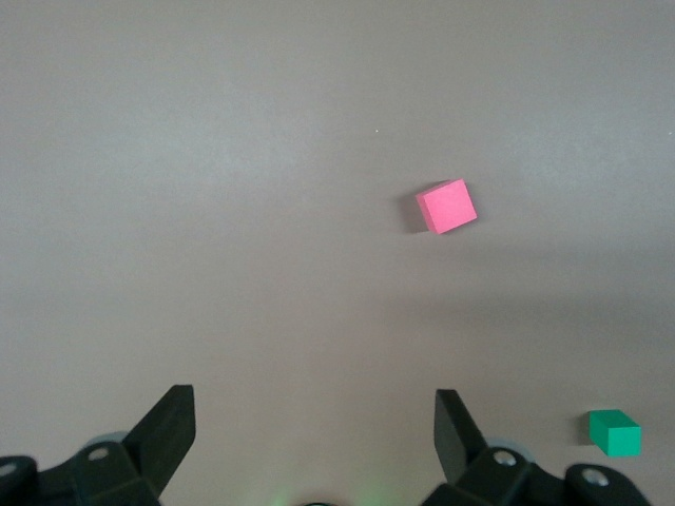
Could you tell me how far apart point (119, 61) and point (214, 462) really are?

They're about 66.1 centimetres apart.

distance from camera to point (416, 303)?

Its depth is about 64.9 centimetres.

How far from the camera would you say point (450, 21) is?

Depth: 58.1 centimetres.

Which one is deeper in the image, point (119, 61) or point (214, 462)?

That's point (214, 462).

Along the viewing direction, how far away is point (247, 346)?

Looks like 66.6 centimetres.

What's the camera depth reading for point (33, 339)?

Depth: 67.1 centimetres.

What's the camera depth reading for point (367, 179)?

62.0 centimetres.

